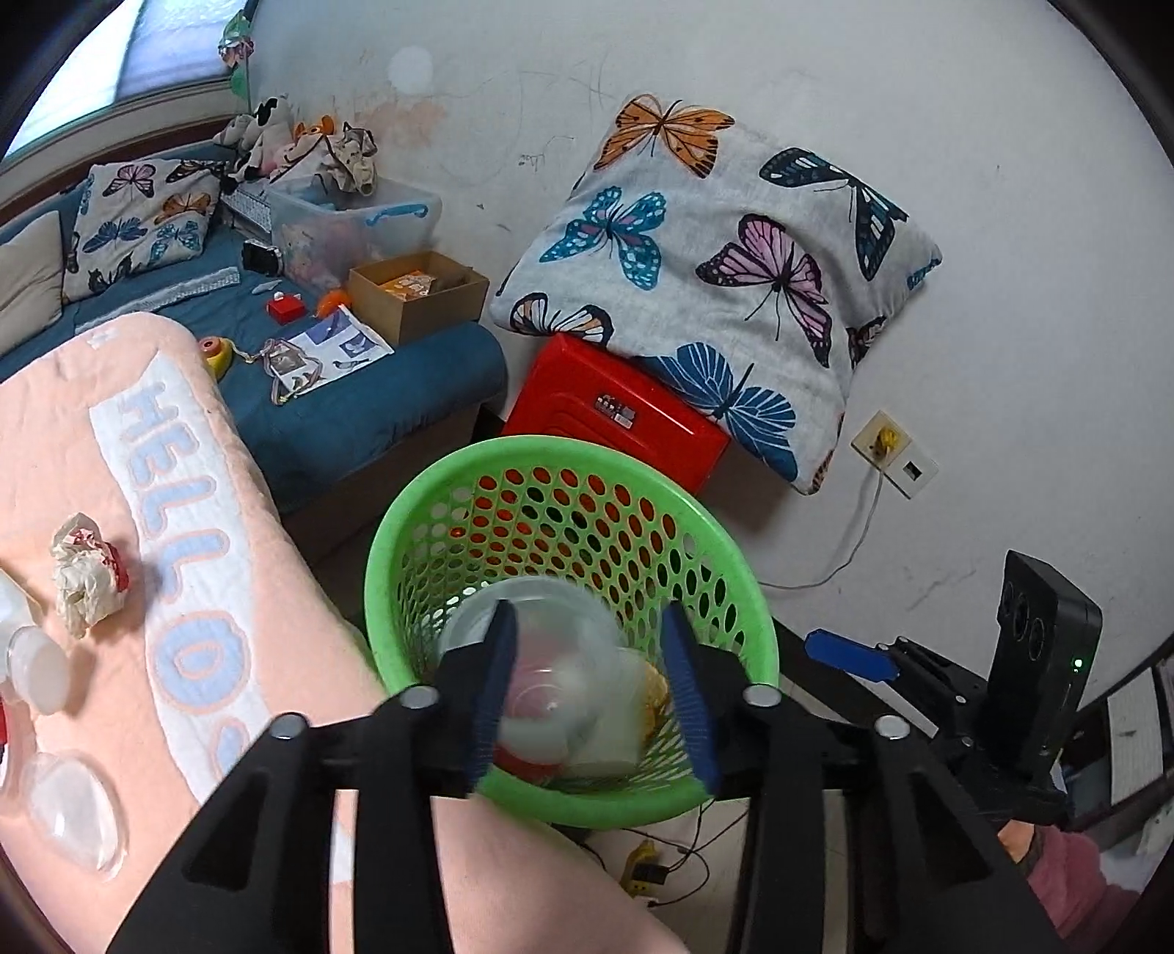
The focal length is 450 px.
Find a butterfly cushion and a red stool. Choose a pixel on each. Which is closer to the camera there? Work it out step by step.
Butterfly cushion: pixel (735, 263), depth ≈ 50.6 cm
Red stool: pixel (580, 392), depth ≈ 58.3 cm
Comparison: 50.6 < 58.3
Answer: butterfly cushion
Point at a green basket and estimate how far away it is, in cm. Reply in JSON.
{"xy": [577, 511], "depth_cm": 38.9}
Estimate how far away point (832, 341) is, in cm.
52.6
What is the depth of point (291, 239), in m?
0.797
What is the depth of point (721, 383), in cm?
53.2
